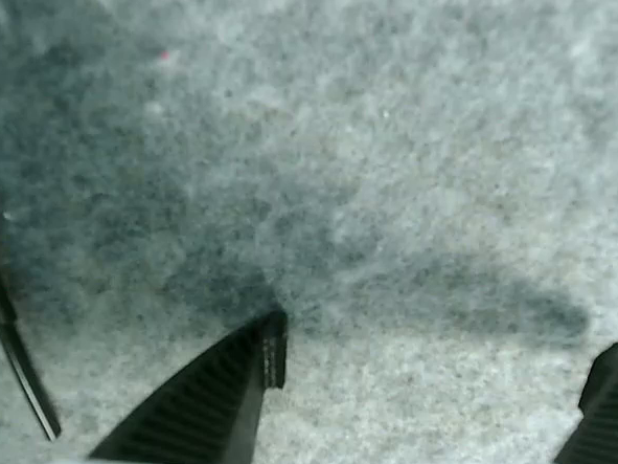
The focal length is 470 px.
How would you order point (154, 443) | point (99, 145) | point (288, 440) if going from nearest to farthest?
point (154, 443)
point (99, 145)
point (288, 440)

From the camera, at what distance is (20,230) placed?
0.109 metres

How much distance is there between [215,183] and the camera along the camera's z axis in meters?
0.104

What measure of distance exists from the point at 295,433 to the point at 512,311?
0.064 meters

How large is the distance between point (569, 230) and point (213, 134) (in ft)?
0.267

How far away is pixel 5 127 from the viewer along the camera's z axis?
0.102 meters

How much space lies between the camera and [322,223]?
0.106m

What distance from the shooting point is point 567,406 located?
120 millimetres

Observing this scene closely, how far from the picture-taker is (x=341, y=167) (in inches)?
4.02

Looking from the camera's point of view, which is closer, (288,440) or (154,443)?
(154,443)

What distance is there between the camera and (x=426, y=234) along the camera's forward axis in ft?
0.348

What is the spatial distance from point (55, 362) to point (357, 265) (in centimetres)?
7.9

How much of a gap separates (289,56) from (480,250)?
2.35 inches

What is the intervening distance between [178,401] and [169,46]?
0.069 metres

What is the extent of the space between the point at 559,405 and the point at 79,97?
0.135 m

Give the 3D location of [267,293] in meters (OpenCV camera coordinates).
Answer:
(-0.010, 0.015, 0.113)

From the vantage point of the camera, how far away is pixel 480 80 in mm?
96

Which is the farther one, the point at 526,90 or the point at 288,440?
the point at 288,440

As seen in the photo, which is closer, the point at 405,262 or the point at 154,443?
the point at 154,443

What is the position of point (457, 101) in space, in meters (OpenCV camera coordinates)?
(0.031, -0.027, 0.097)

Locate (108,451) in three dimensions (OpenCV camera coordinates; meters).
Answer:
(-0.033, 0.036, 0.078)

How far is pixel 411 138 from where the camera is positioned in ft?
0.328

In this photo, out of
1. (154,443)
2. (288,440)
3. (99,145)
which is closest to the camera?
(154,443)
